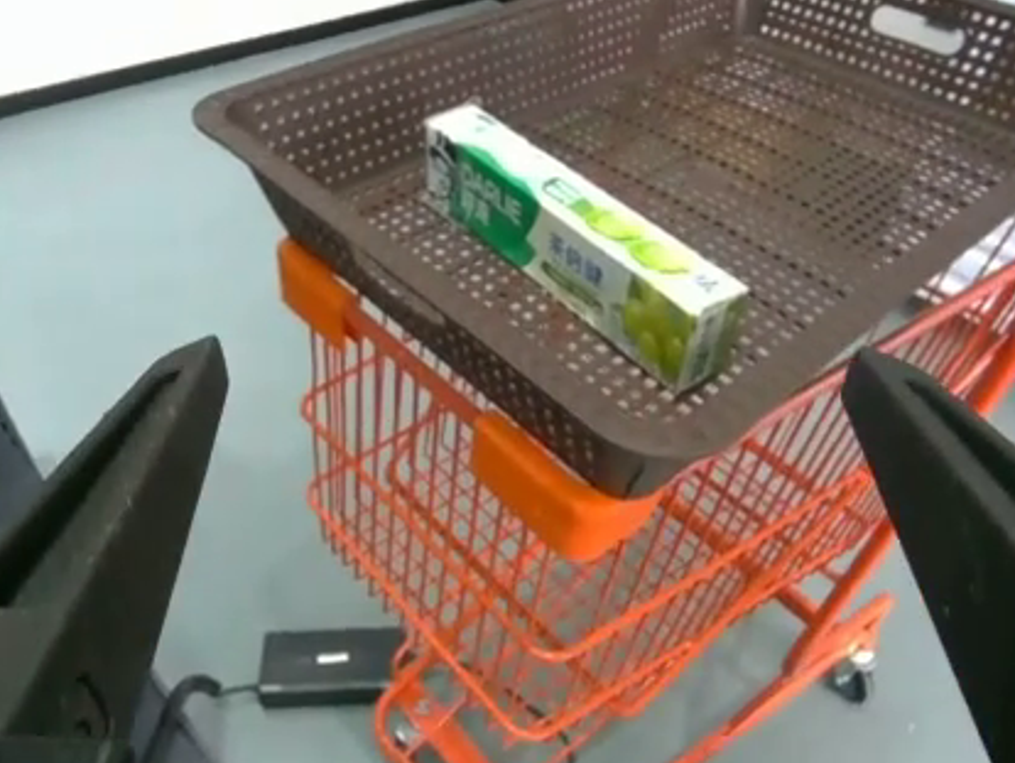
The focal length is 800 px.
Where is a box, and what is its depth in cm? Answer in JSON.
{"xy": [648, 293], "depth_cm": 39.6}
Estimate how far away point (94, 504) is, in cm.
8.8
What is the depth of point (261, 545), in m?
1.269
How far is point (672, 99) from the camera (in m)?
0.609
